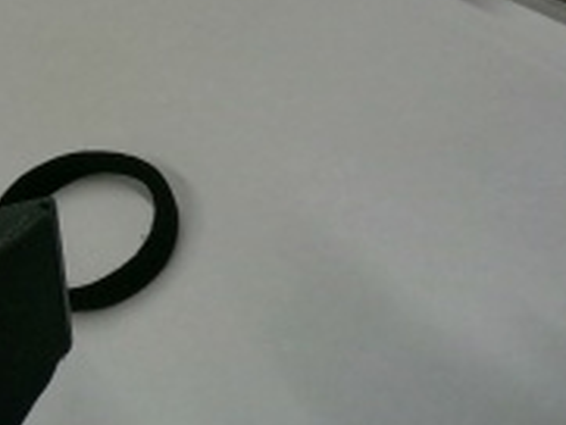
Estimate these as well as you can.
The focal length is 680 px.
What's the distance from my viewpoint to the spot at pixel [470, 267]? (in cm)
It's roughly 14.3 centimetres from the lens.
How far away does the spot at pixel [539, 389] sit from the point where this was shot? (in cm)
12.6 centimetres from the camera.
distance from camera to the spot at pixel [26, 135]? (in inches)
The camera is 7.9 inches from the spot at pixel [26, 135].
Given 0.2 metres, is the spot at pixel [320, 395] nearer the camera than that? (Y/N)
Y
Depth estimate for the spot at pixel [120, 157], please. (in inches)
Around 7.1 inches.
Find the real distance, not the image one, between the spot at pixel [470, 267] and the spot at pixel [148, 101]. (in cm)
Approximately 10.4 centimetres.
